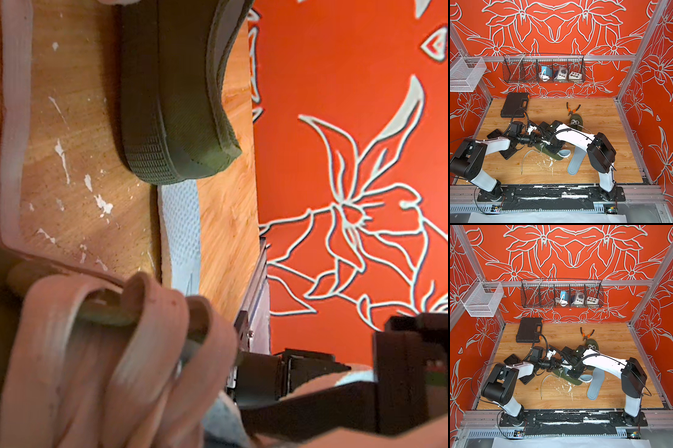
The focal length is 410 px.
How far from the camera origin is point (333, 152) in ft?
2.363

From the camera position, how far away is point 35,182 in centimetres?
17.7

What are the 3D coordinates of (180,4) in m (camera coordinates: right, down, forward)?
(-0.024, -0.106, 0.213)

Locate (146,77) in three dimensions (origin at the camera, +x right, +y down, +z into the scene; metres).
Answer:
(-0.045, -0.077, 0.228)

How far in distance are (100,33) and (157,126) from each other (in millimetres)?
60

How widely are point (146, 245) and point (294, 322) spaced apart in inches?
24.40

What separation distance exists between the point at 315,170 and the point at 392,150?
12.0cm

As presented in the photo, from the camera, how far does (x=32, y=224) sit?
0.175m

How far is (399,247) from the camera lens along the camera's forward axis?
29.43 inches

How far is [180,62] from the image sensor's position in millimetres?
220

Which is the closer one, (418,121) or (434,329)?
(434,329)

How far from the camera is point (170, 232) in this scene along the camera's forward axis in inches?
12.65

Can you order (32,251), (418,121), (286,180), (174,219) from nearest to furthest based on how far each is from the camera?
(32,251) → (174,219) → (418,121) → (286,180)

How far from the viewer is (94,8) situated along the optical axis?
0.222m

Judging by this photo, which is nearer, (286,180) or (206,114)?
(206,114)

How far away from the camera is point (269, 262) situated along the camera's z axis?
820 mm

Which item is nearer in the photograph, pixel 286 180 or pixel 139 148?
pixel 139 148

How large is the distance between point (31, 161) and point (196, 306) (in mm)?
124

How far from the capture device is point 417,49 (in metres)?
0.641

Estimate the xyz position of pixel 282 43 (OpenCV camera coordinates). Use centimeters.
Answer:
(8.7, -26.9, 68.0)

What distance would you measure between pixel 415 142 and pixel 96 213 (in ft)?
1.948

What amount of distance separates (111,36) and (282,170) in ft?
1.767

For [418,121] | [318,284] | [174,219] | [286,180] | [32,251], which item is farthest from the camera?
[318,284]
